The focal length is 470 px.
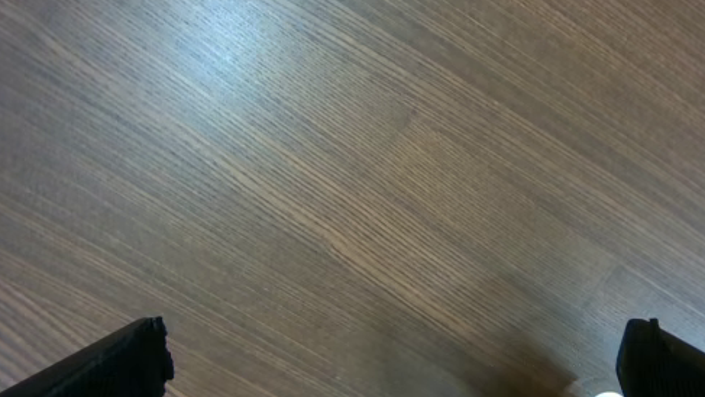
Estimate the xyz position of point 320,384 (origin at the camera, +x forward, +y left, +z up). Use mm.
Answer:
(299, 19, -115)

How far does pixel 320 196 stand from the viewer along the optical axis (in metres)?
0.289

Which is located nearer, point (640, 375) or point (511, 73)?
point (640, 375)

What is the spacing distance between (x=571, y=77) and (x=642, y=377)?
242 millimetres

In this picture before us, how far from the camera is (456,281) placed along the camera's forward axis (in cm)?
29.3

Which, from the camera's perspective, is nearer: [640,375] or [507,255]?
[640,375]

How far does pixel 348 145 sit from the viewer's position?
28.7 centimetres

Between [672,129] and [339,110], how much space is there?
215 mm

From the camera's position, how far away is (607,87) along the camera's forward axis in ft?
0.925

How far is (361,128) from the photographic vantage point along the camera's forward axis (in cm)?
28.6

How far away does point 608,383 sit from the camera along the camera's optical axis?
298 mm

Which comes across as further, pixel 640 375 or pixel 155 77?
pixel 155 77

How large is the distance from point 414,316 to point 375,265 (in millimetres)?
41

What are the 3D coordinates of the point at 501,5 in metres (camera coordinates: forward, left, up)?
(0.279, -0.093, 0.120)

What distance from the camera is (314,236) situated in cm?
29.1

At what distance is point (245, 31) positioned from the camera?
0.925 feet

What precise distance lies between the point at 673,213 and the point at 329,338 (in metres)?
0.236

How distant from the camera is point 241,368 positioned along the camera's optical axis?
29.9cm

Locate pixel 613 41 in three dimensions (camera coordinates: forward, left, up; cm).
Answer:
(28.0, -16.6, 10.0)

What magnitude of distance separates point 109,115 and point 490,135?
22.8 cm
